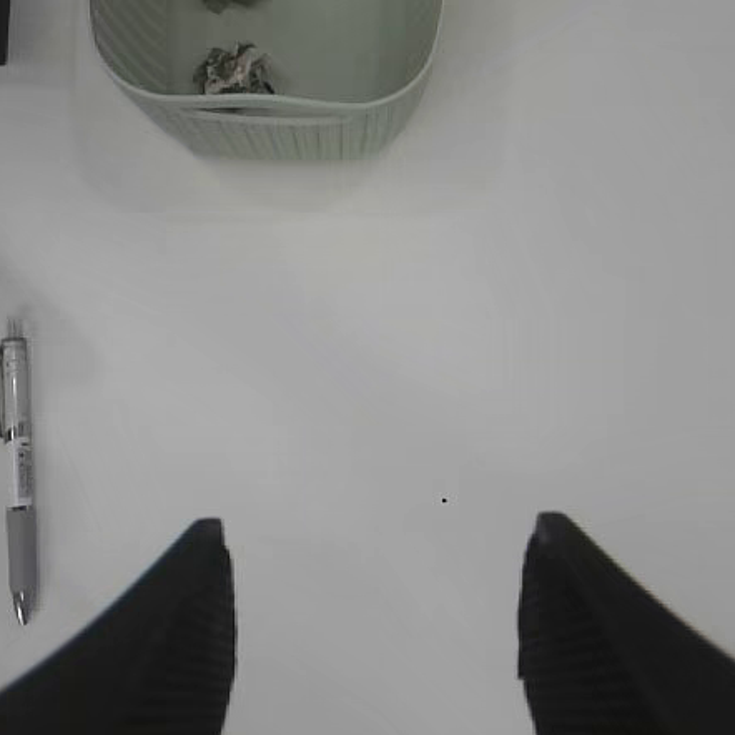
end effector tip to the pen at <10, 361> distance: 0.344m
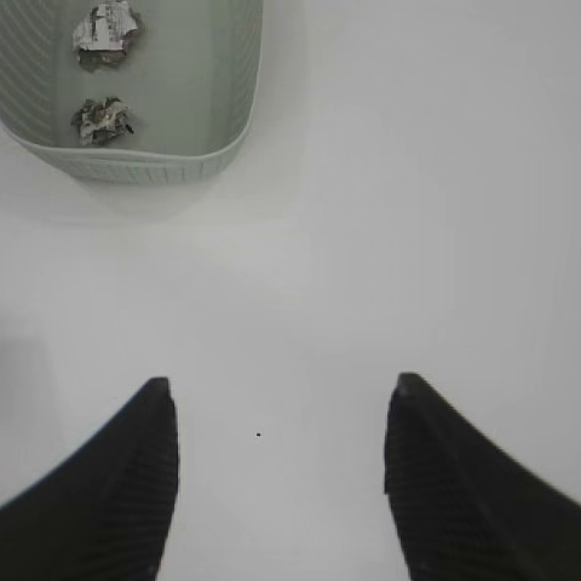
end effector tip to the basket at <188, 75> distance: 0.373m
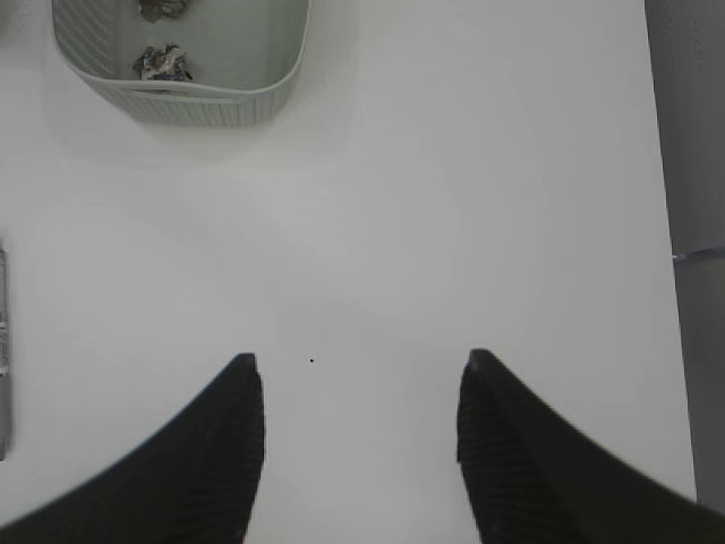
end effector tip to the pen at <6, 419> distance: 0.361m
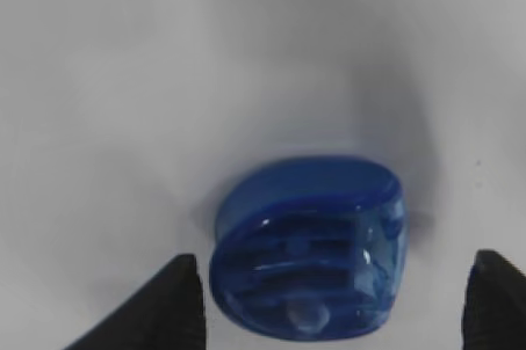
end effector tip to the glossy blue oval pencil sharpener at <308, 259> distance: 0.010m
